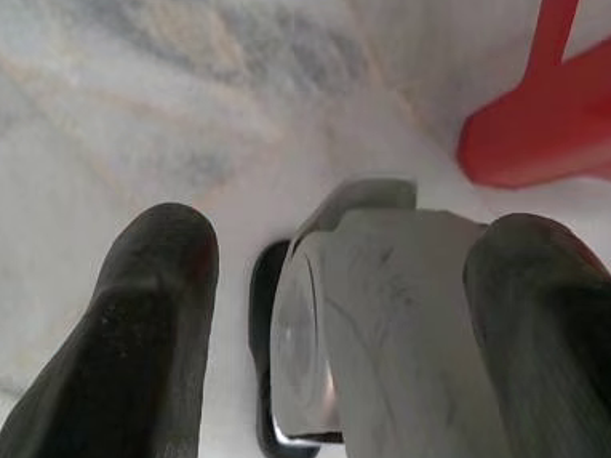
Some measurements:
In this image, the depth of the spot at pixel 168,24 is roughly 0.60 m.
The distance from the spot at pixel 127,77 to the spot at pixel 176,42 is 0.06 m.
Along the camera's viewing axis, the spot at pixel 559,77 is 0.48 m out.
